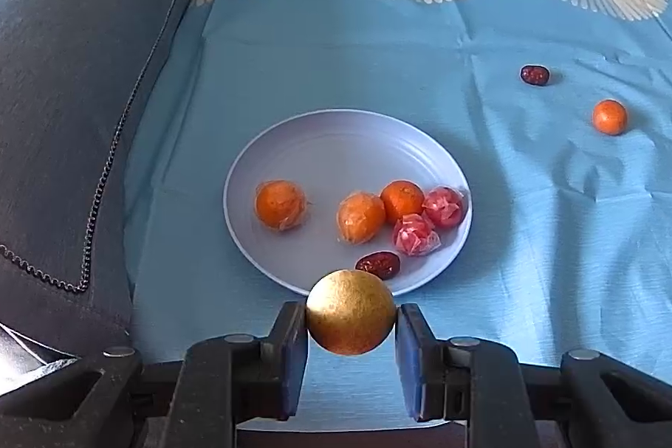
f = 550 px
Operator: Keeping the blue sofa armrest @ (15, 221) where it is, which way must the golden-brown round fruit @ (351, 304) be moved to reach it, right or left?
Robot: left
Operator: Does sliding the golden-brown round fruit @ (351, 304) across to the blue sofa armrest @ (15, 221) bring it closer to the camera or take it farther from the camera?
Robot: farther
Operator: Would you say the golden-brown round fruit @ (351, 304) is wider than 1.3 inches? Yes or no?
Robot: no
